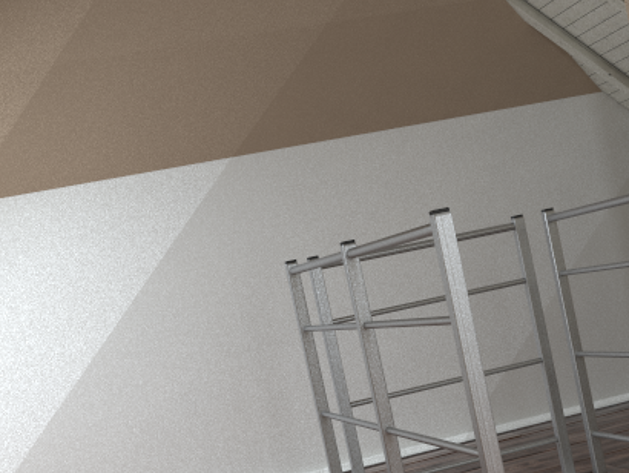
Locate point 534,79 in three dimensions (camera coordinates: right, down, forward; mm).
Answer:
(903, -643, 5527)

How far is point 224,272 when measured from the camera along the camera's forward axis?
5.30 m

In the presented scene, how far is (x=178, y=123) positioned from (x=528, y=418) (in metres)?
1.83

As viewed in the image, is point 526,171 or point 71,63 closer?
point 71,63

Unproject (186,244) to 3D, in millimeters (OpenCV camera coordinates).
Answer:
(-486, 37, 5275)

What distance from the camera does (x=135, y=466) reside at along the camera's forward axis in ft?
17.0

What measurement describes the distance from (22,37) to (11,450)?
1499 mm

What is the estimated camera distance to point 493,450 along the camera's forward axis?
7.76 feet

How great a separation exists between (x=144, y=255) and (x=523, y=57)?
1.70 metres

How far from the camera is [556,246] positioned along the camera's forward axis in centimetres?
404

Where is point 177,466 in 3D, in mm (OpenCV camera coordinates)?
(-524, 881, 5201)

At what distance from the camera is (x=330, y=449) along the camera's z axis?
3870 mm

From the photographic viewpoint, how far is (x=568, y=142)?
18.4 ft

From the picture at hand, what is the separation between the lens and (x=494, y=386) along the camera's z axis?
5.46 meters

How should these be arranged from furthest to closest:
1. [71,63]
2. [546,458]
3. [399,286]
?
1. [399,286]
2. [71,63]
3. [546,458]

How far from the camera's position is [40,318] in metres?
5.15

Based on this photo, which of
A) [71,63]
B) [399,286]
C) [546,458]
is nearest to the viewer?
[546,458]

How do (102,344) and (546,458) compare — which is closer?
(546,458)

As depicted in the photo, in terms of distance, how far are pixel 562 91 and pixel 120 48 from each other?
1.82 meters

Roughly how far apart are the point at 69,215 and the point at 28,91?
50 centimetres

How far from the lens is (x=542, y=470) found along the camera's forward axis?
430cm

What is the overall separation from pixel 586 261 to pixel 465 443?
3.04ft

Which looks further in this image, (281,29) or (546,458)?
(281,29)
